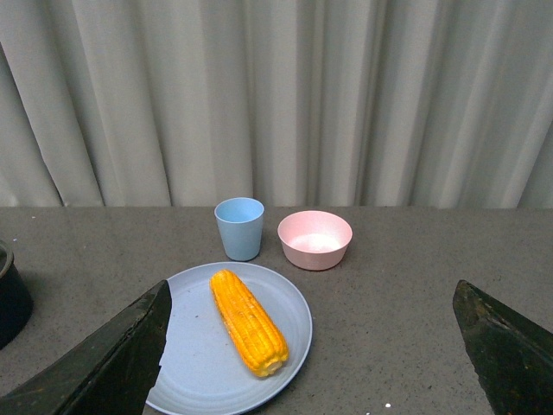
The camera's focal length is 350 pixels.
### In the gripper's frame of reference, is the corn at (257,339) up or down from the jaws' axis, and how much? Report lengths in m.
Shift 0.234 meters down.

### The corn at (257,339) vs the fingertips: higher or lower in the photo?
The corn at (257,339) is lower in the photo.

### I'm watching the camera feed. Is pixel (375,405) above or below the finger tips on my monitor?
Pixel (375,405) appears below the finger tips in the picture.

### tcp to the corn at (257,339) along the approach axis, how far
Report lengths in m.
Close to 0.175 meters.

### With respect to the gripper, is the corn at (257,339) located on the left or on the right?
Left, as far as I can tell.

